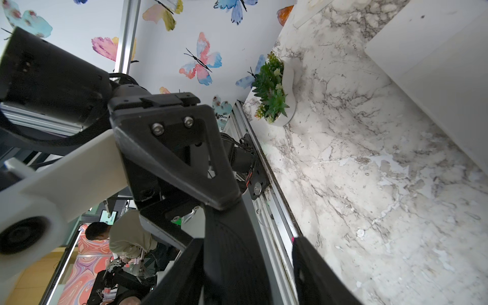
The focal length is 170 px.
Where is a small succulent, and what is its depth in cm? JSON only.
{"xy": [268, 89], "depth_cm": 38.5}
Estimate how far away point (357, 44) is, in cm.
29.3
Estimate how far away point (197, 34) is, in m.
0.543
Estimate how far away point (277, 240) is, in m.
0.346
